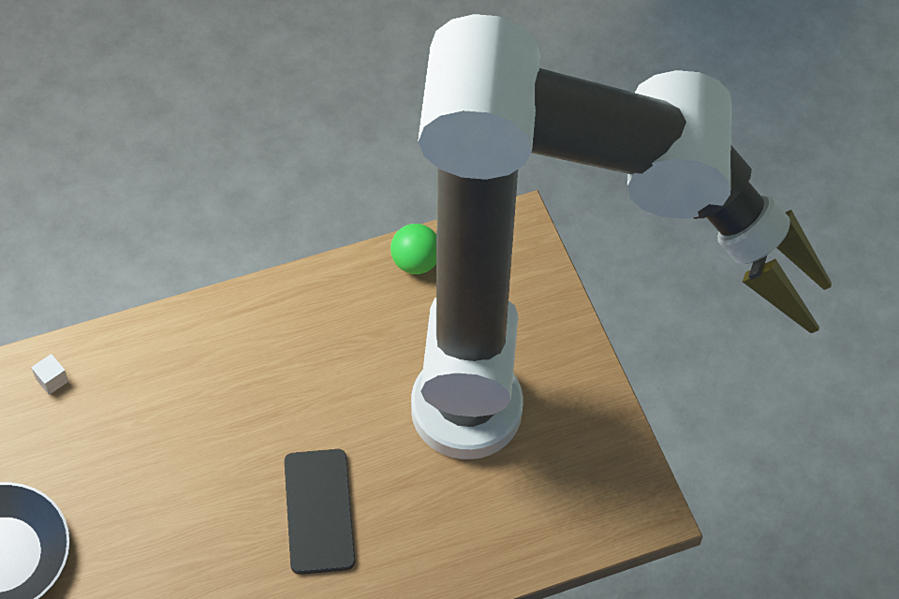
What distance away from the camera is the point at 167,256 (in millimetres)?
3280

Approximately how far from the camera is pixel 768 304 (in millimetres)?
3252

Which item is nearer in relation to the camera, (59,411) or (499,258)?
(499,258)

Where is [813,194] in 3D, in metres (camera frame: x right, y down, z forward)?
(0.705, -0.204, 3.386)

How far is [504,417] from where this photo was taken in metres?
2.17

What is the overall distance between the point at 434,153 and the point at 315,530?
0.64m

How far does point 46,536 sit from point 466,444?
1.703ft

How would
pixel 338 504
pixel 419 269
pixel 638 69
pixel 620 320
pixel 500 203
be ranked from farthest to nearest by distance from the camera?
pixel 638 69 > pixel 620 320 > pixel 419 269 > pixel 338 504 > pixel 500 203

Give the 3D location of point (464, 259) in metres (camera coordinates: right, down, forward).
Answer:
(0.015, -0.042, 1.837)

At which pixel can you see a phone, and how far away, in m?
[318,511], 2.124 m

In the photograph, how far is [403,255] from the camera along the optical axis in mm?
2269

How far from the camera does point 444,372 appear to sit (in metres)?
2.02

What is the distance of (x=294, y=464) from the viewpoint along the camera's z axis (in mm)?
2156

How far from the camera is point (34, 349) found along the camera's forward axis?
2.24m

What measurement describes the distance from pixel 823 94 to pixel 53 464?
1939 millimetres

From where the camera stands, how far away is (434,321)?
2075 mm

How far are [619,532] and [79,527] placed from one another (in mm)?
656

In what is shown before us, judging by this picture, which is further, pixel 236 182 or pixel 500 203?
pixel 236 182
